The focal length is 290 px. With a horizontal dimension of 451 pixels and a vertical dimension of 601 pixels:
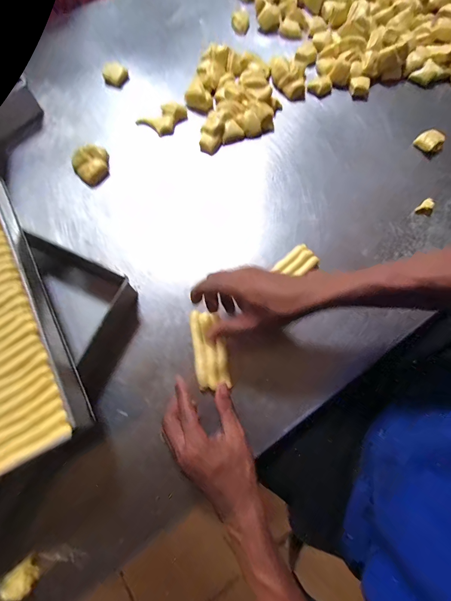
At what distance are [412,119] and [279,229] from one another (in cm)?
36.8

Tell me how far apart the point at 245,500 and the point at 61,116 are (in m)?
0.737

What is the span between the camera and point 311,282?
1.077 ft

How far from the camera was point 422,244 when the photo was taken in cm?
46.7

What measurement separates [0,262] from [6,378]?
16.2cm

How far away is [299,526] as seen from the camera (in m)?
0.392

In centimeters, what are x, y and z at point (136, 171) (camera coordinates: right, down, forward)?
(-16.5, -23.9, 52.7)

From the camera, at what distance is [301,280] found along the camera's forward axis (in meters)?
0.331

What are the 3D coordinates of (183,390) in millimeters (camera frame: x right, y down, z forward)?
(-53, 113, 359)

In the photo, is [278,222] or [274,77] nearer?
[278,222]

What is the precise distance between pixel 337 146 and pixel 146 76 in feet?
1.396

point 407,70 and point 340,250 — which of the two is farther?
point 407,70

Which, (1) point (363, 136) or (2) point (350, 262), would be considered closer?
(2) point (350, 262)

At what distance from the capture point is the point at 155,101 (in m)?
0.575

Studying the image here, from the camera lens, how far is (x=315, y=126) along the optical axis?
55.2 centimetres

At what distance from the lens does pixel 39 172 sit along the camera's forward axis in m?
0.538

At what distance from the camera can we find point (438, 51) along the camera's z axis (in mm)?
576

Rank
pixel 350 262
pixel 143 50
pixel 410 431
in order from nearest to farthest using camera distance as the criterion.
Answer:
pixel 410 431, pixel 350 262, pixel 143 50

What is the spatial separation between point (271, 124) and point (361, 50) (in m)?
0.251

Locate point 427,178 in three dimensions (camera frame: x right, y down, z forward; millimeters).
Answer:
(364, -221, 515)

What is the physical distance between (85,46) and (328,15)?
0.560 metres

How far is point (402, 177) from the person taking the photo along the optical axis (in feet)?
1.696

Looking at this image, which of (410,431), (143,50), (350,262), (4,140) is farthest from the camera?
(143,50)
